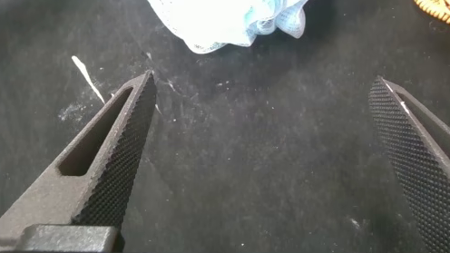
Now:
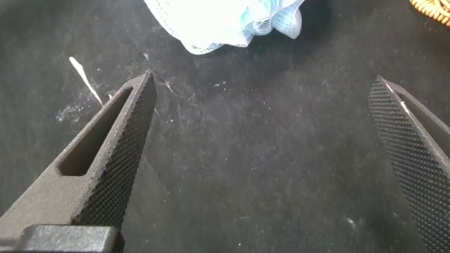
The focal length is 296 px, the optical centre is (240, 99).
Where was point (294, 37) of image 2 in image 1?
[297, 37]
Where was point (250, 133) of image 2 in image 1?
[253, 133]
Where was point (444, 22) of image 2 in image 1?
[449, 21]
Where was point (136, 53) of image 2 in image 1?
[139, 52]
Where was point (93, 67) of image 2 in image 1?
[96, 66]
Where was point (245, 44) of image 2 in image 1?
[248, 44]
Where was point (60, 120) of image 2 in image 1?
[62, 119]
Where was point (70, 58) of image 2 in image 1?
[72, 57]
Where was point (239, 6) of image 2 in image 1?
[243, 6]
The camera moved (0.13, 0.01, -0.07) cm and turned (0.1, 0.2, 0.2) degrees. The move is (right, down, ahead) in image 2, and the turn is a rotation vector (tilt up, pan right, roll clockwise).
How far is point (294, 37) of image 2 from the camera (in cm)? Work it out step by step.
Same point in image 1: (297, 37)
Lens distortion: small
Corrected for the turn = (297, 37) rotated by (-0.1, -0.2, -0.2) degrees = (296, 37)
Parallax in x = 296 - 294 = 2 px, too small to triangulate
Depth ~ 22.5 cm
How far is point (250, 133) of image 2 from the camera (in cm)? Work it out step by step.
Same point in image 1: (253, 133)
Lens distortion: small
Corrected for the turn = (253, 133) rotated by (-0.1, -0.2, -0.2) degrees = (252, 133)
Parallax in x = 252 - 250 = 2 px, too small to triangulate
Depth ~ 20.5 cm
